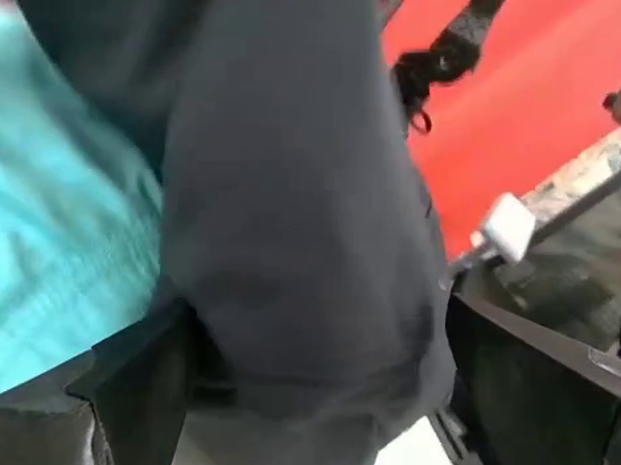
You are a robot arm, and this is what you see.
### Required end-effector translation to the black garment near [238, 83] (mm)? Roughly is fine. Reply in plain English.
For the tool tip to get to the black garment, move it 20 millimetres left, 56 millimetres up and 1 millimetre forward.

